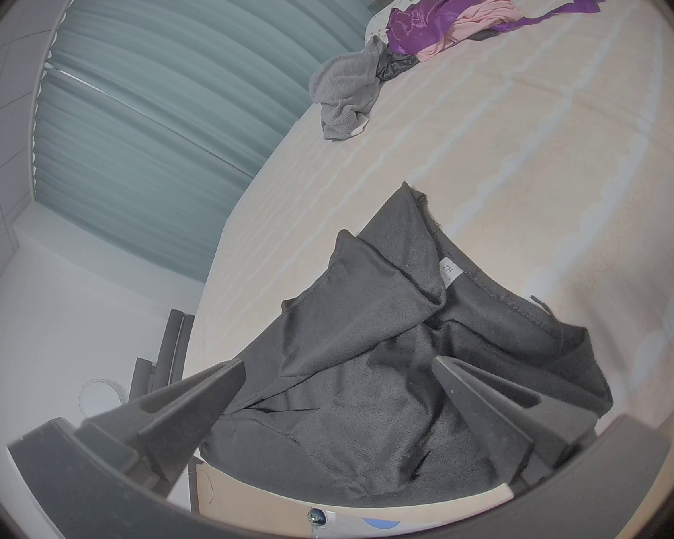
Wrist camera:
[request] Could you figure out which of the spot at column 434, row 138 and the spot at column 351, row 450 is farther away?
[reply] The spot at column 434, row 138.
[request] How far does the camera sit from the spot at column 157, row 144? (in cm)
[reply] 109.3 cm.
[request] i need the depth for the spot at column 286, row 88
(in cm)
[reply] 106.9 cm.
[request] the depth at the spot at column 456, row 242? (in cm)
[reply] 14.0 cm.
[request] So which is further, the spot at column 272, row 309 or the spot at column 181, row 358?
[reply] The spot at column 181, row 358.
[request] How distant is the spot at column 157, row 144 from the spot at column 434, row 138? (in cm)
[reply] 192.3 cm.
[request] need distance the spot at column 181, row 358 to the spot at column 456, row 242
(in cm)
[reply] 252.2 cm.
